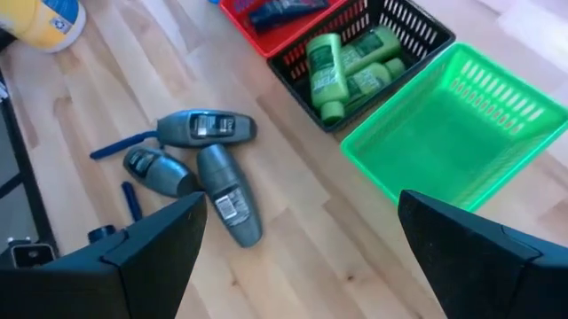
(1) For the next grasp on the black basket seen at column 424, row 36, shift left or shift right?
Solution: right
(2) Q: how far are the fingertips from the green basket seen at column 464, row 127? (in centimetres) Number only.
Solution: 26.0
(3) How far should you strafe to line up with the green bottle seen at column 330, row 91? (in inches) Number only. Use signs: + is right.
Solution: +1.4
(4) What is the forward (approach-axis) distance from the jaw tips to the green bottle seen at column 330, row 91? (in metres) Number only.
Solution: 0.191
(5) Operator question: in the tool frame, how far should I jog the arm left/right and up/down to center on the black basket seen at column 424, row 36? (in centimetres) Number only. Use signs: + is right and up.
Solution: (+13.6, +6.9)
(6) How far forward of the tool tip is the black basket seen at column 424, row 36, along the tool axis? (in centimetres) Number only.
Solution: 22.7
